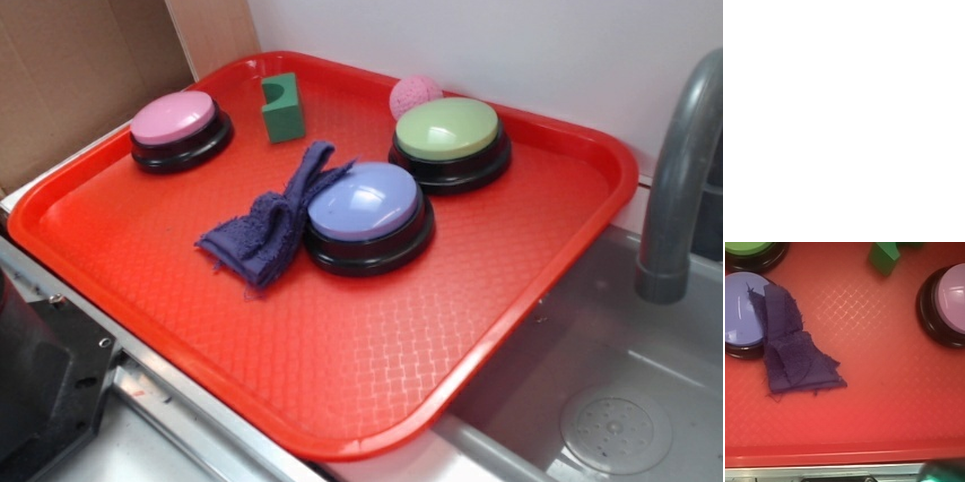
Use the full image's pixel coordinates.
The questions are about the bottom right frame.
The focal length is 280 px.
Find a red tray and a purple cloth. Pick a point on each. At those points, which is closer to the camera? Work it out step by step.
Red tray: at (897, 416), depth ≈ 29.2 cm
Purple cloth: at (794, 348), depth ≈ 26.5 cm
Compare the depths: 26.5 < 29.2
Closer: purple cloth
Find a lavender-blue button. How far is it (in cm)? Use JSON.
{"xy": [735, 312], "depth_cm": 26.3}
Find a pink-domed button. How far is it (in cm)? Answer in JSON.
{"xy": [964, 304], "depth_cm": 26.2}
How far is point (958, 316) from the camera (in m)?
0.263
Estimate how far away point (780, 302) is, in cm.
25.2
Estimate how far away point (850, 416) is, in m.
0.291
